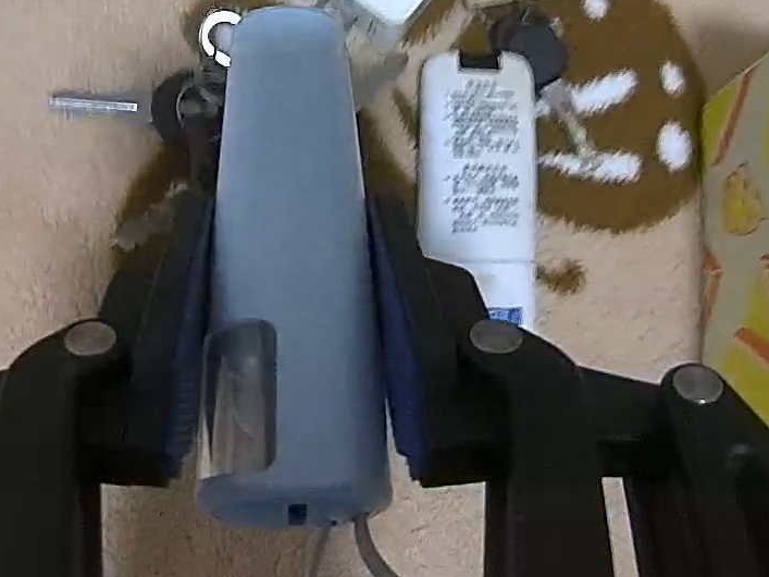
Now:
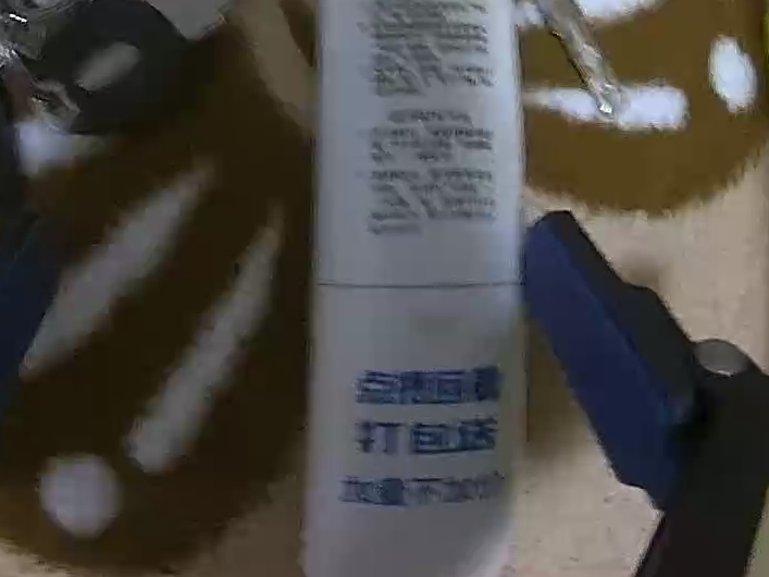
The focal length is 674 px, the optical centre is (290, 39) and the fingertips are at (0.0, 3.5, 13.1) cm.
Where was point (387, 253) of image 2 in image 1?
[459, 245]
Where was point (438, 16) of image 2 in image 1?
[490, 111]
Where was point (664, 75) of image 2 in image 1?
[627, 146]
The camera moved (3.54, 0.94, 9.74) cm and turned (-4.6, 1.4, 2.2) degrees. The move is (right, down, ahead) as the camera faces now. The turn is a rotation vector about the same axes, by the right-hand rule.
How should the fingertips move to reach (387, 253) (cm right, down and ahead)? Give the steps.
Same point in image 1: (459, 245)
Lens distortion: too large to triangulate
Depth by eye ~ 11.7 cm
Right of the camera ~ 1.8 cm
Down from the camera ~ 3.9 cm
Offset = (right, down, depth) - fingertips = (1.8, 3.9, 11.7) - (0.0, 3.5, 13.1) = (1.8, 0.4, -1.4) cm
If I closed now, would that point be between the fingertips? yes
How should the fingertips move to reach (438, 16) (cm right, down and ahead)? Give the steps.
Same point in image 1: (490, 111)
Lens distortion: too large to triangulate
Depth by eye ~ 13.6 cm
Right of the camera = (x - centre x) * depth / focal length = (438 - 290) * 13.6 / 674 = 3.0 cm
Down from the camera = (y - centre y) * depth / focal length = (16 - 39) * 13.6 / 674 = -0.5 cm
Offset = (right, down, depth) - fingertips = (3.0, -0.5, 13.6) - (0.0, 3.5, 13.1) = (3.0, -4.0, 0.5) cm
If I closed now, would that point be between the fingertips? no
